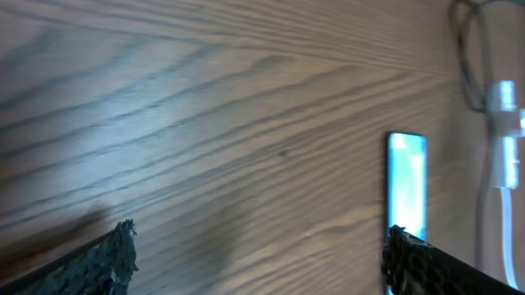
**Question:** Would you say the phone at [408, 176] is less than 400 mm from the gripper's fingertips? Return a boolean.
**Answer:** true

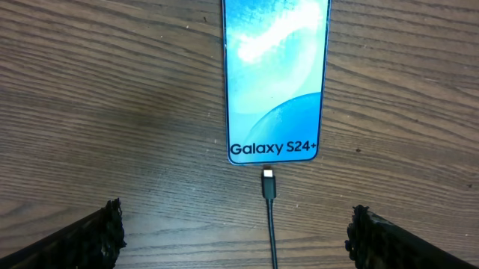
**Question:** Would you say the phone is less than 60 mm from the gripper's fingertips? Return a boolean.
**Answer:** false

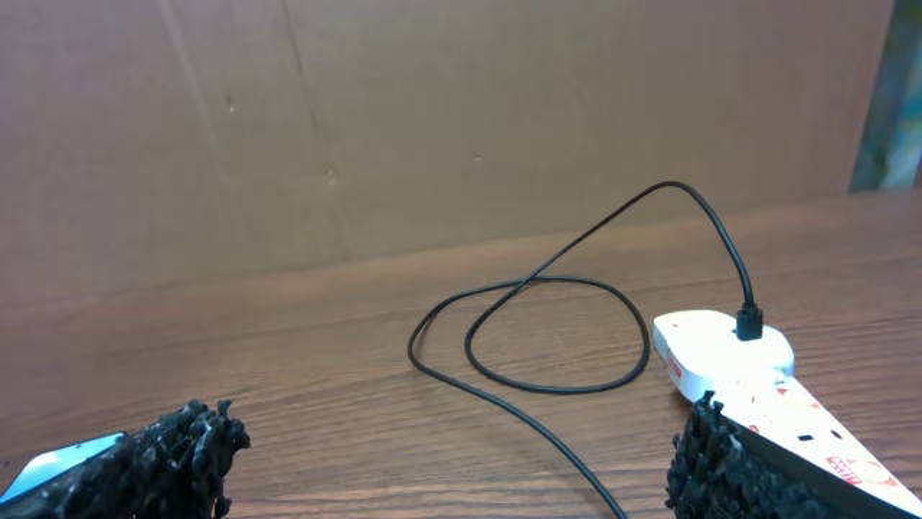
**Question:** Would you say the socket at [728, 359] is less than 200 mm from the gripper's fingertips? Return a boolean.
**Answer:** false

